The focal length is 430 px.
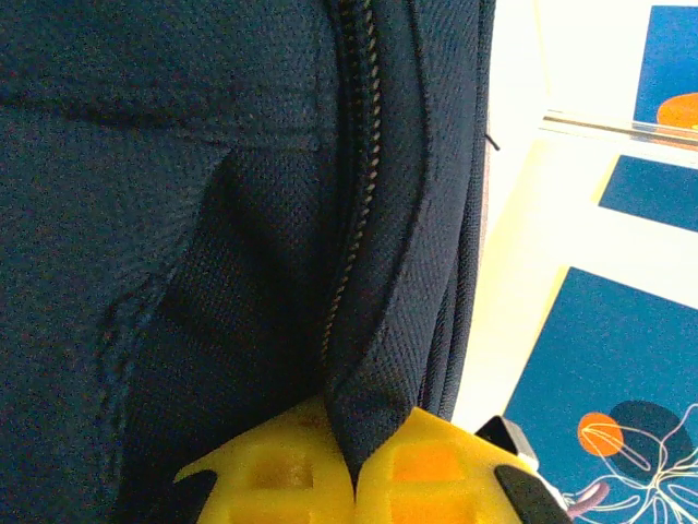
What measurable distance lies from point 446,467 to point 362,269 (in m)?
0.04

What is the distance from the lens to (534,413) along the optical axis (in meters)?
0.69

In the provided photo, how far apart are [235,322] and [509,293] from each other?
744mm

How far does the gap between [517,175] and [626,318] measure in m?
0.28

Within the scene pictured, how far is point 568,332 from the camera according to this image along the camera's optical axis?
0.69 m

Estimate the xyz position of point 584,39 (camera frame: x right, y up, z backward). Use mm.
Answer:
(312, 294, -564)

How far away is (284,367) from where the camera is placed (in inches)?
3.10

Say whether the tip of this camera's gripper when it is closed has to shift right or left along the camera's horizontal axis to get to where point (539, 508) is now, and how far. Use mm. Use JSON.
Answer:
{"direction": "right", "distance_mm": 22}

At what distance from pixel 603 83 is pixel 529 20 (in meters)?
0.18

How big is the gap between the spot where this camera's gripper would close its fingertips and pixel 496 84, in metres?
0.54

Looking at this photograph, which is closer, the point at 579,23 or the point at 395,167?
the point at 395,167

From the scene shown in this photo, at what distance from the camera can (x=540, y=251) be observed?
744 millimetres

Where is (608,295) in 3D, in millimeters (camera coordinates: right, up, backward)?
(414, -54, -681)

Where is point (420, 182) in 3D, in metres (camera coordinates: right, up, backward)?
(0.011, 0.012, -0.064)

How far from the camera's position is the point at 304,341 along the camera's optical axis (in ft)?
0.26

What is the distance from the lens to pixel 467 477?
0.06m

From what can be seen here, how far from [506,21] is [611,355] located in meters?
0.51

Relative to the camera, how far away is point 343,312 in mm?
68

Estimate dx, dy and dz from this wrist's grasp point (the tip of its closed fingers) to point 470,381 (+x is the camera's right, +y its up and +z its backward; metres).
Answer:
(0.210, -0.175, -0.654)

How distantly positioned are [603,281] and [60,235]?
780 millimetres

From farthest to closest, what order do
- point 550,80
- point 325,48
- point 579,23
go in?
1. point 550,80
2. point 579,23
3. point 325,48

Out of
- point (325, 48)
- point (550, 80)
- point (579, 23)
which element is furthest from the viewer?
point (550, 80)

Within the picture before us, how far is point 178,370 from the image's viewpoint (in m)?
0.07

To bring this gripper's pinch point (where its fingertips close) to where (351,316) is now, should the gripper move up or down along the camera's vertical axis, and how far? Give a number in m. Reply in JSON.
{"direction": "up", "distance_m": 0.026}

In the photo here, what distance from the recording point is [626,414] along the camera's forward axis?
633 mm

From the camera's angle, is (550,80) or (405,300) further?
(550,80)
